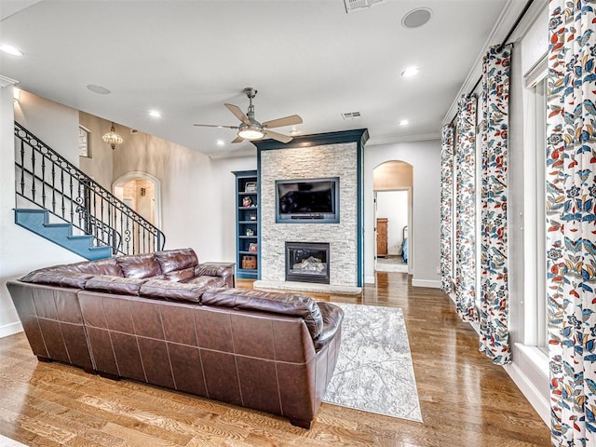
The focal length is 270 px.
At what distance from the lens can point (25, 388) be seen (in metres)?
2.21

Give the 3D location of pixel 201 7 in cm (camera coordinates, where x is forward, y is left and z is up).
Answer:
(212, 75, 167)

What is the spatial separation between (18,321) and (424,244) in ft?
20.8

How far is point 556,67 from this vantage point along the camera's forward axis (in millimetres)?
1481

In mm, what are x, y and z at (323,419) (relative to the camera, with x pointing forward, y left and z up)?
(1886, -176, -1349)

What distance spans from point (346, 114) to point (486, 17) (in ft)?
7.30

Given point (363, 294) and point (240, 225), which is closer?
point (363, 294)

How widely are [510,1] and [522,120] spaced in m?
0.88

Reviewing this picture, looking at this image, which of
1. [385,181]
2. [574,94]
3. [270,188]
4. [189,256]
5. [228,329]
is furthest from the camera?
[385,181]

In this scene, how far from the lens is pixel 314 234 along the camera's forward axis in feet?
17.7

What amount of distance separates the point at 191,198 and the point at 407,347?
616cm

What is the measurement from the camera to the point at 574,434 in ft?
4.27

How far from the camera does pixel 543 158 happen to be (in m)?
2.10

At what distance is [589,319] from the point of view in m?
1.18

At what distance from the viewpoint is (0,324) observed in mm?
3215

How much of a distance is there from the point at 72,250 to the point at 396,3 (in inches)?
188

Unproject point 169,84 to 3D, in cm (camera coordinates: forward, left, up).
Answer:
(333, 156, 169)

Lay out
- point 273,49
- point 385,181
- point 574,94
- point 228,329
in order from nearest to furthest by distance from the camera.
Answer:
point 574,94, point 228,329, point 273,49, point 385,181

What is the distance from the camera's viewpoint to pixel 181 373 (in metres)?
2.01

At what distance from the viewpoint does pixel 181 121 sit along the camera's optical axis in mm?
4609

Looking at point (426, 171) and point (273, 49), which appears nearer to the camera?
point (273, 49)

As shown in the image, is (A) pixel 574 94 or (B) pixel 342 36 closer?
(A) pixel 574 94

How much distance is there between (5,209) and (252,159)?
4402 mm
